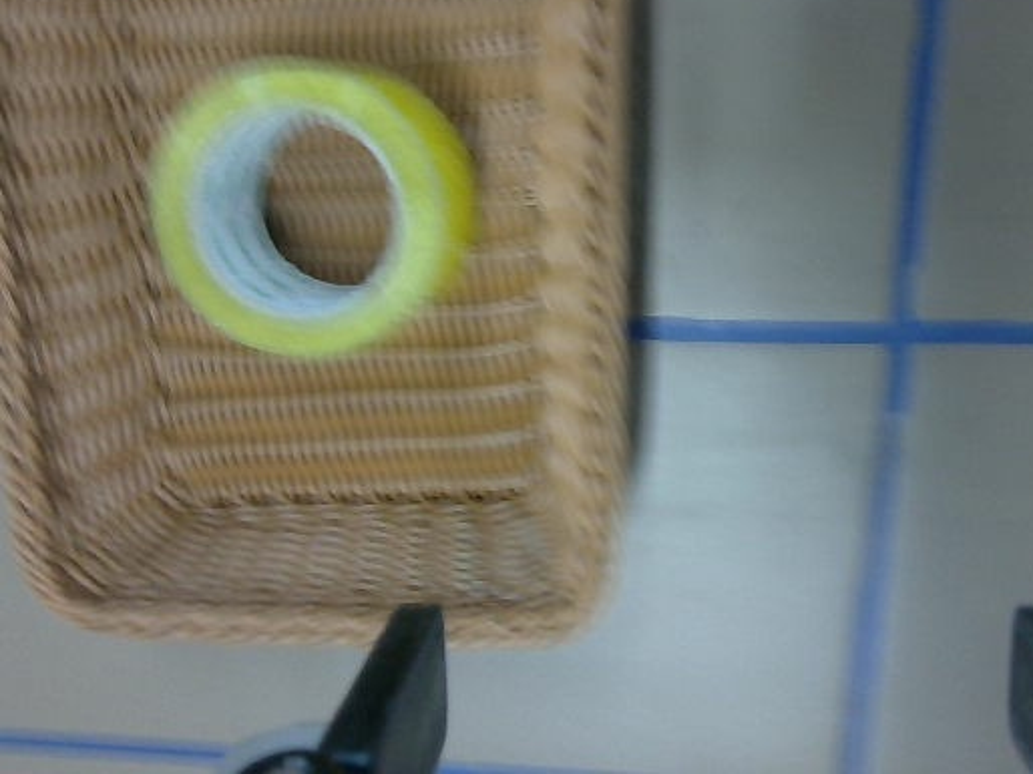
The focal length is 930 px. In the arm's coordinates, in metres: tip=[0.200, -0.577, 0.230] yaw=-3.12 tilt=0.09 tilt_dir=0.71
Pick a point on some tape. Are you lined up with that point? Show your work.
Tape: pixel (212, 165)
Where the gripper would land: (720, 337)
Gap right in the image ≈ -0.186 m
Gap up in the image ≈ 0.076 m
Image right, in the arm's axes = (cos(yaw), sin(yaw)) = (cos(-3.12), sin(-3.12)) = (-1.000, -0.022)
Image up, in the arm's axes = (-sin(yaw), cos(yaw)) = (0.022, -1.000)
Move = gap right * image right + gap up * image up = -0.186 * (-1.000, -0.022) + 0.076 * (0.022, -1.000) = (0.188, -0.072) m
New position = tip + move = (0.200, -0.577) + (0.188, -0.072) = (0.388, -0.649) m
Length of the move = sqrt(0.188^2 + (-0.072)^2) = 0.201 m
Lined up (within 0.02 m)? 0.201 >= 0.02, so no
